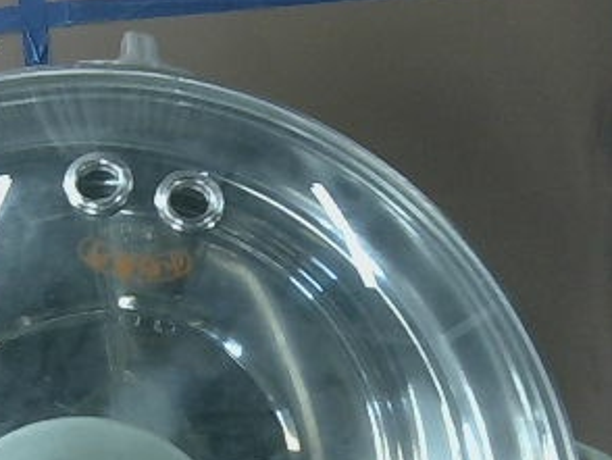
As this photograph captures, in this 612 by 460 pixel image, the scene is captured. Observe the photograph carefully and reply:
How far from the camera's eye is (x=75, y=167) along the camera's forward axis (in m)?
0.26

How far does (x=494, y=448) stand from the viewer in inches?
9.84

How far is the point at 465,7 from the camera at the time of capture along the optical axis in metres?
0.40

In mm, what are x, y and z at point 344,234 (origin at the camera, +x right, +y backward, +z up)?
(10, -255, -1)

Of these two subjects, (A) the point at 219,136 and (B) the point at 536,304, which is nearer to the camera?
(A) the point at 219,136

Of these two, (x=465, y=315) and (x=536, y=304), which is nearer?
(x=465, y=315)

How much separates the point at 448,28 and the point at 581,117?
2.54 inches

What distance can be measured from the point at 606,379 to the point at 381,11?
17.2 cm

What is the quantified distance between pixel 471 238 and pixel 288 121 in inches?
6.43

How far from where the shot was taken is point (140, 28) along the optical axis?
38.1cm

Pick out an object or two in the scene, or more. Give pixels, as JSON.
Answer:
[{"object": "lid", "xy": [406, 423]}]

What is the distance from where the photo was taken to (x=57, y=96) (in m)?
0.24

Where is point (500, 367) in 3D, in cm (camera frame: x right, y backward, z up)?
(4.9, -24.5, -3.5)

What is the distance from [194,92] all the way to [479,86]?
0.18 meters

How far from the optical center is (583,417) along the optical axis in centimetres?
38.7

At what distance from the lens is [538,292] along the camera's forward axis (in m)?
0.39

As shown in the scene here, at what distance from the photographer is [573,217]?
0.39m
